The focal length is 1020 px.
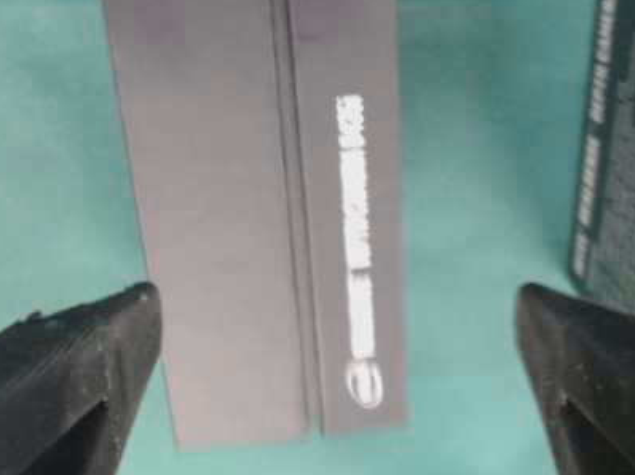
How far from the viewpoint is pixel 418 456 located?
0.351 m

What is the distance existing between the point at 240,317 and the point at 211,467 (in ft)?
0.498

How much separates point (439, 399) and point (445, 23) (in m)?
0.129

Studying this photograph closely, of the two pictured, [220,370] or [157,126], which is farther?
[220,370]

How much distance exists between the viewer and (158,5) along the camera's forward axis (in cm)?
17.8

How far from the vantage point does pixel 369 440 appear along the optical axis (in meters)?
0.345

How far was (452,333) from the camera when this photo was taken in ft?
1.081

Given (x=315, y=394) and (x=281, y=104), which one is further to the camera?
(x=315, y=394)

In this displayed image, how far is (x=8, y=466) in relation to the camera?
112 mm

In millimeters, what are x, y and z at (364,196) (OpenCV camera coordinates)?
(9, -8, 195)

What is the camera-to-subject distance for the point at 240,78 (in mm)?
184

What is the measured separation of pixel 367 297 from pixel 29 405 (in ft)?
0.324

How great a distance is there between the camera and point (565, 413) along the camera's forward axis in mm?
142

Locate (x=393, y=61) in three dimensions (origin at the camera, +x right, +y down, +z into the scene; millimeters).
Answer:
(14, -32, 184)

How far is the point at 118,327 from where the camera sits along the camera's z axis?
14.9 centimetres

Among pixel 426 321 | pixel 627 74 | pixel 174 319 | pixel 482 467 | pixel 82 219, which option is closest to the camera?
pixel 174 319

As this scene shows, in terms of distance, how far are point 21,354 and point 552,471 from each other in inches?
10.81

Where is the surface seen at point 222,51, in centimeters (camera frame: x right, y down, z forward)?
(-1.7, -3.3, 18.2)

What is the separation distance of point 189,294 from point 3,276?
119 millimetres

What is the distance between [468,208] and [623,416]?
19.5cm

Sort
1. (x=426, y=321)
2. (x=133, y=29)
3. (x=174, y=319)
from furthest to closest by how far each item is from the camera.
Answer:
(x=426, y=321)
(x=174, y=319)
(x=133, y=29)

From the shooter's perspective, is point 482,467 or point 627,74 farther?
point 482,467

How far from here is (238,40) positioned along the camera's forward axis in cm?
18.2
